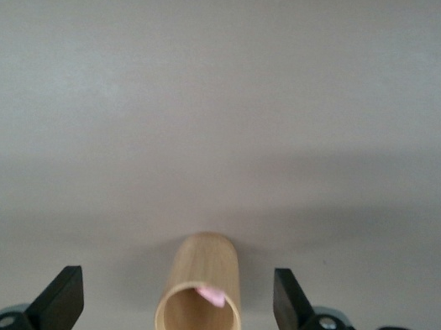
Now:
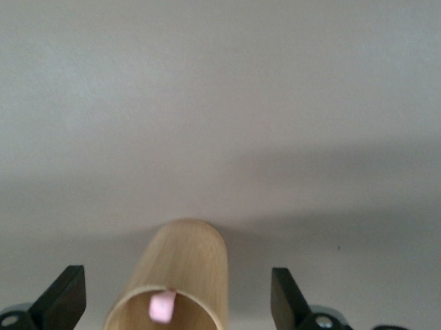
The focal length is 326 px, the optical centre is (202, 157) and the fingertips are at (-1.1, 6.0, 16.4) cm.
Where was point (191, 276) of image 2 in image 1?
[217, 278]
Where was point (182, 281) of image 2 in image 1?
[212, 281]
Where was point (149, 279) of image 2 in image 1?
[190, 276]
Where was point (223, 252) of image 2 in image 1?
[236, 262]
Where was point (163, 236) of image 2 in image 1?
[192, 245]
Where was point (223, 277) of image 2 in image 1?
[238, 280]
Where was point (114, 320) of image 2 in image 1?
[163, 309]
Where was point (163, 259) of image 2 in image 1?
[196, 262]
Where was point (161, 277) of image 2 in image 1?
[198, 276]
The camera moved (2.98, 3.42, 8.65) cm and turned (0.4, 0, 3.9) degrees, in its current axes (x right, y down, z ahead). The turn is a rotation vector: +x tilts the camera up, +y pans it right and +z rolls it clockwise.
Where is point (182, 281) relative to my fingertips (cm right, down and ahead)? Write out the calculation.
Same point in image 1: (212, 281)
Lens distortion: small
Corrected for the turn = (212, 281) rotated by (-0.4, 0, -3.9) degrees = (221, 283)
Parallax in x = 221 - 182 = 39 px
Pixels from centre = 221 - 202 = 19 px
Depth = (focal length × move right - pixels from centre × move ahead) / parallax = (326 × 2.98 - 19 × 8.65) / 39 = (971.48 - 164.35) / 39 = 807.13 / 39 = 20.7 cm
Right of the camera = (x - centre x) × depth / focal length = (182 - 202) × 20.7 / 326 = -1.3 cm
Down from the camera = (y - centre y) × depth / focal length = (281 - 157) × 20.7 / 326 = 7.9 cm
From the fingertips = (right, down, depth) - fingertips = (-1.3, 7.9, 20.7) - (-1.1, 6.0, 16.4) = (-0.2, 1.9, 4.3) cm
Between the fingers? no
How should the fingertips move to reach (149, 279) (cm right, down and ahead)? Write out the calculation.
Same point in image 1: (190, 276)
Lens distortion: small
Corrected for the turn = (190, 276) rotated by (-0.4, 0, -3.9) degrees = (198, 279)
Parallax in x = 198 - 149 = 49 px
Pixels from centre = 198 - 202 = -4 px
Depth = (focal length × move right - pixels from centre × move ahead) / parallax = (326 × 2.98 - (-4) × 8.65) / 49 = (971.48 - (-34.6)) / 49 = 1006.08 / 49 = 20.5 cm
Right of the camera = (x - centre x) × depth / focal length = (149 - 202) × 20.5 / 326 = -3.3 cm
Down from the camera = (y - centre y) × depth / focal length = (279 - 157) × 20.5 / 326 = 7.7 cm
From the fingertips = (right, down, depth) - fingertips = (-3.3, 7.7, 20.5) - (-1.1, 6.0, 16.4) = (-2.2, 1.7, 4.1) cm
Between the fingers? no
